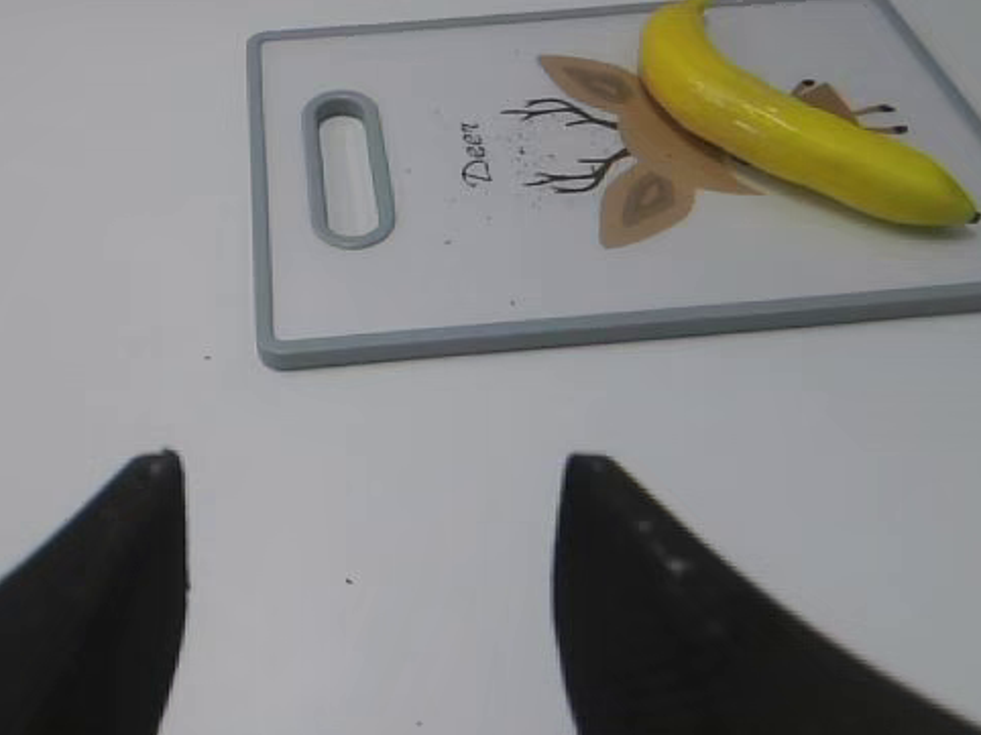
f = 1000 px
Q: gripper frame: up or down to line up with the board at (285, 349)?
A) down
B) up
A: A) down
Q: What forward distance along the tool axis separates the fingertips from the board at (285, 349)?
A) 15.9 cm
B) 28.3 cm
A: B) 28.3 cm
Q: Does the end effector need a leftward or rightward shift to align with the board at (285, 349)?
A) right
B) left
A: B) left
